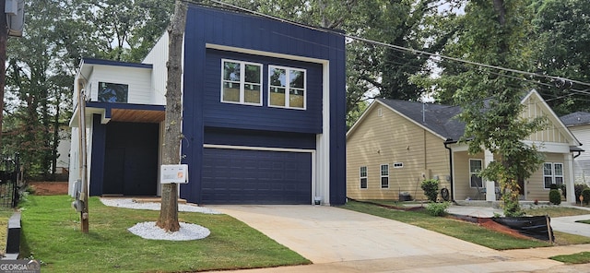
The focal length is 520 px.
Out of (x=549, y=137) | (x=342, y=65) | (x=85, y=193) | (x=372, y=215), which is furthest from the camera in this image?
(x=549, y=137)

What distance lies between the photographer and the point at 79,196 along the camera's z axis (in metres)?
10.4

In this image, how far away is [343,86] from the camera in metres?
19.7

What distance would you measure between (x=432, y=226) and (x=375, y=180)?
1313cm

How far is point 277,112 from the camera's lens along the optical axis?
1886cm

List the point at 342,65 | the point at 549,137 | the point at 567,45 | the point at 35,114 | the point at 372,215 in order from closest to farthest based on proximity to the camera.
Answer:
the point at 372,215 → the point at 342,65 → the point at 549,137 → the point at 35,114 → the point at 567,45

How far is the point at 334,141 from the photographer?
19234 mm

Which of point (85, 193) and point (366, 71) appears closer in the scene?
point (85, 193)

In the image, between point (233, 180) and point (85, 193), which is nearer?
point (85, 193)

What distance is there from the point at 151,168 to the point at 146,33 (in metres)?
15.8

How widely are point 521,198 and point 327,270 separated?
18067 millimetres

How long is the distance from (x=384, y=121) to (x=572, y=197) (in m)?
9.45

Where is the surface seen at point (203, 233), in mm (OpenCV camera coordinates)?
(-1983, 2103, 11180)

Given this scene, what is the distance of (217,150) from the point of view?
18047 millimetres

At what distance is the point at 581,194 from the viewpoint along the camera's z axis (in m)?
24.2

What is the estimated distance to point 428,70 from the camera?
3591 cm

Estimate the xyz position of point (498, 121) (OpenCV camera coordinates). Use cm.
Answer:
(585, -44, 1488)

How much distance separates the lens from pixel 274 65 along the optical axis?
62.2 feet

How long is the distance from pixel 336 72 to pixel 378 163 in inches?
367

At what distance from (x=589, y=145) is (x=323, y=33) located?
18.5m

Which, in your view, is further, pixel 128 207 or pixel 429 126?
pixel 429 126

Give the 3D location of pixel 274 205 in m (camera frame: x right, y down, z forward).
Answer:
(-0.73, 2.43, 18.31)

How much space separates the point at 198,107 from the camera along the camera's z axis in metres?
17.3
